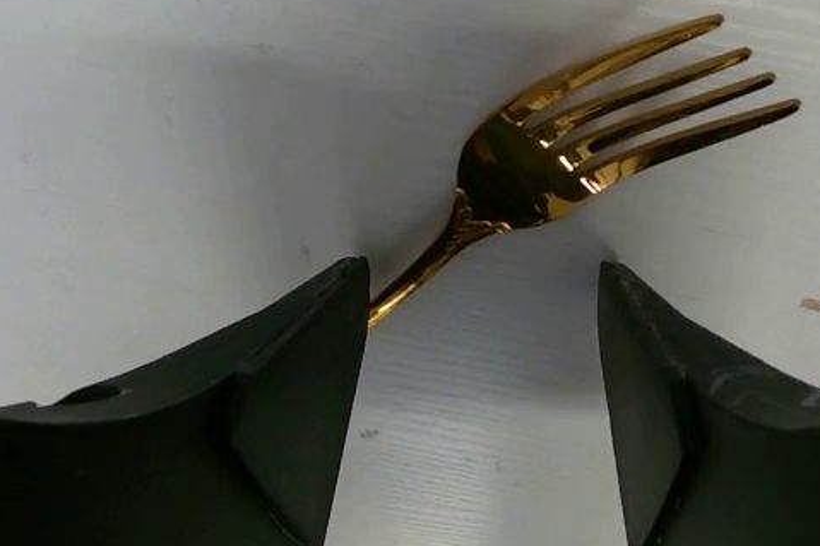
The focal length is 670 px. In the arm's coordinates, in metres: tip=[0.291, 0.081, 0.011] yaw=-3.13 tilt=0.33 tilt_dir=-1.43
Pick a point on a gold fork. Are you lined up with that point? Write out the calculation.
Gold fork: pixel (560, 146)
Going straight down, the gripper lands at: (480, 271)
Offset right in the image ≈ 0.016 m
Offset up in the image ≈ 0.034 m
Image right, in the arm's axes = (cos(yaw), sin(yaw)) = (cos(-3.13), sin(-3.13)) = (-1.000, -0.012)
Image up, in the arm's axes = (-sin(yaw), cos(yaw)) = (0.012, -1.000)
Move = offset right × image right + offset up × image up = 0.016 × (-1.000, -0.012) + 0.034 × (0.012, -1.000) = (-0.016, -0.034) m
Target = tip + move = (0.291, 0.081) + (-0.016, -0.034) = (0.275, 0.047) m
Distance to move = √((-0.016)² + (-0.034)²) = 0.038 m
Lined up (within 0.02 m)? 0.038 ≥ 0.02, so no
